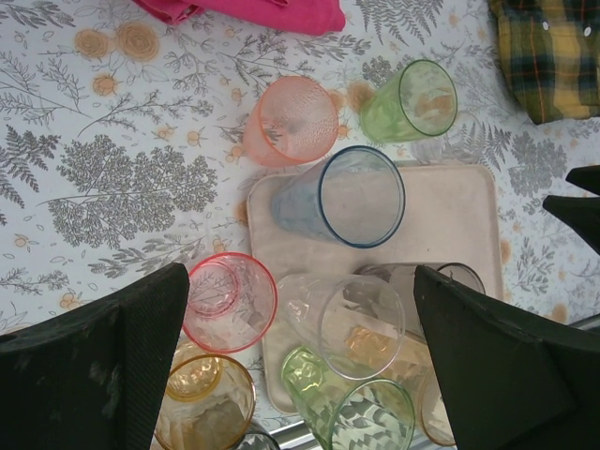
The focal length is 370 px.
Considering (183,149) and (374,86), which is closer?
(183,149)

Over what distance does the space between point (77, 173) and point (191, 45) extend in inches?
6.87

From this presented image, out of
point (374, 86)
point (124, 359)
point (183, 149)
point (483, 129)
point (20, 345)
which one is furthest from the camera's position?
point (483, 129)

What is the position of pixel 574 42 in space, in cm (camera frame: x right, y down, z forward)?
(43.6, -28.7, 57.1)

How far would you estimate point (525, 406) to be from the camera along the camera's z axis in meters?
0.075

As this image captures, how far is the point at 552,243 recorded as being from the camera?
61.6 centimetres

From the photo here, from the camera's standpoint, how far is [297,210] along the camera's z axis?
32.2cm

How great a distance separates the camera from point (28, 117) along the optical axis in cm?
32.4

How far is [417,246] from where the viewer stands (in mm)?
493

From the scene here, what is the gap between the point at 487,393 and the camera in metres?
0.090

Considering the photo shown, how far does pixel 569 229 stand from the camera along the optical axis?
0.634 meters

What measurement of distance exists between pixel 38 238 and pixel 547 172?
0.721 meters

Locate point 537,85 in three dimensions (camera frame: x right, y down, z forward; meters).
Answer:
(0.359, -0.208, 0.541)

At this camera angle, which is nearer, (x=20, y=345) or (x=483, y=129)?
(x=20, y=345)

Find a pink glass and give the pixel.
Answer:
(230, 300)

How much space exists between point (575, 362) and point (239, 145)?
0.374 meters

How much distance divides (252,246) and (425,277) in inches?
10.95

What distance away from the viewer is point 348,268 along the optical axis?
450 mm
